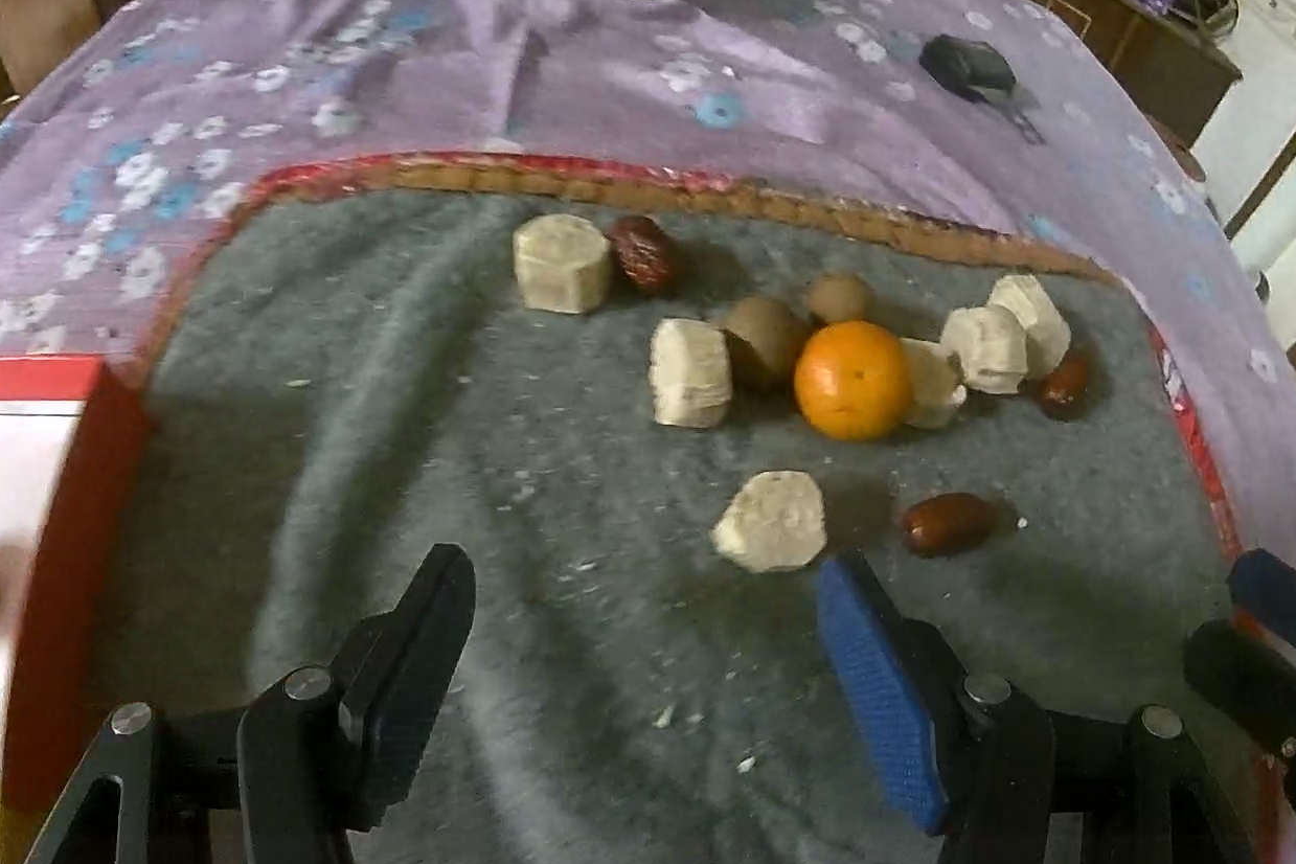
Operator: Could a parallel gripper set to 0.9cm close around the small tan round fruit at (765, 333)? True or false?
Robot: False.
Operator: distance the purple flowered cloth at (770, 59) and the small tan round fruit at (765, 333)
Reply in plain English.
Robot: From the purple flowered cloth at (770, 59) to the small tan round fruit at (765, 333) it is 187mm.
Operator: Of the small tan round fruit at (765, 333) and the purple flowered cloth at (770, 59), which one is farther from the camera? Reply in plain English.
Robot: Of the purple flowered cloth at (770, 59) and the small tan round fruit at (765, 333), the one sitting further away is the purple flowered cloth.
